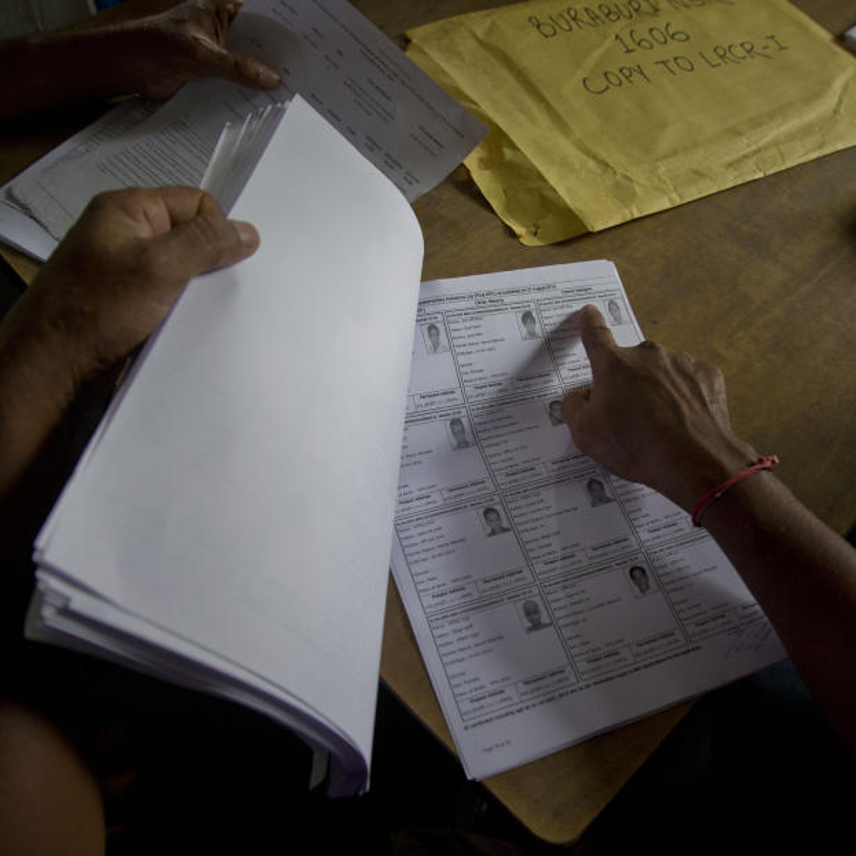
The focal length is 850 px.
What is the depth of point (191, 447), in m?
0.356
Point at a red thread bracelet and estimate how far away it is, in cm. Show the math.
Position in the image: (730, 485)
Edges: (691, 515), (775, 454)
Size in pixels = sqrt((775 - 691)^2 + (515 - 454)^2) = 104 px
True size: about 5.9 cm
Depth = focal length * true size / size in pixels = 850 * 5.9 / 104 = 48.2 cm
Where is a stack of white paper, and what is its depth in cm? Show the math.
Position in the image: (259, 457)
Edges: (204, 688), (336, 132)
Size in pixels = sqrt((336 - 204)^2 + (688 - 132)^2) = 571 px
True size: about 25.5 cm
Depth = focal length * true size / size in pixels = 850 * 25.5 / 571 = 38.0 cm
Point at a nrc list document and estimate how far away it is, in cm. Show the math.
Position in the image: (545, 534)
Edges: (467, 278), (607, 728)
Size in pixels = sqrt((607 - 467)^2 + (728 - 278)^2) = 471 px
True size: about 26.3 cm
Depth = focal length * true size / size in pixels = 850 * 26.3 / 471 = 47.5 cm
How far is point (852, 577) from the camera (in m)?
0.449
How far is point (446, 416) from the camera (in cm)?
51.2
